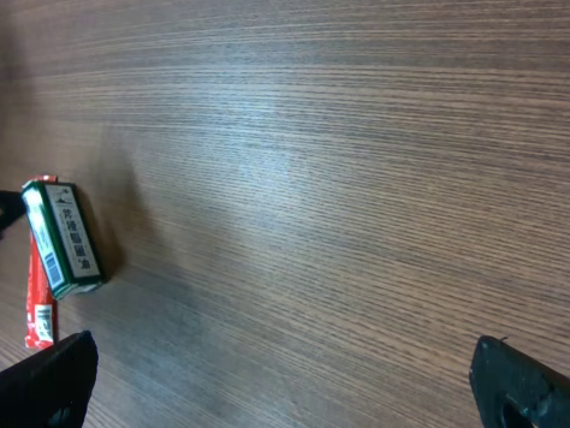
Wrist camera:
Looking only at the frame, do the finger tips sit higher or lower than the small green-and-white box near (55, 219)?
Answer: In the frame, the finger tips appear lower than the small green-and-white box near (55, 219).
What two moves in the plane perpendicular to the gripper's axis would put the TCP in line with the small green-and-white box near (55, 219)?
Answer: The gripper should go 18.0 centimeters to the left and 6.1 centimeters down.
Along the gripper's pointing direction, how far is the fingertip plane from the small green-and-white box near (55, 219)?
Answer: About 20.0 centimeters.
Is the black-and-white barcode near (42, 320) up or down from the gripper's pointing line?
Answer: In the gripper frame, the vertical direction toward the black-and-white barcode near (42, 320) is down.
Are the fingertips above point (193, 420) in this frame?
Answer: Yes.
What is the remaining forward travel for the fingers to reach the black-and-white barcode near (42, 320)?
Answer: That'd be 19.6 centimeters.
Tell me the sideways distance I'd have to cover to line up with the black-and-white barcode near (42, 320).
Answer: From here, 21.4 centimeters to the left.
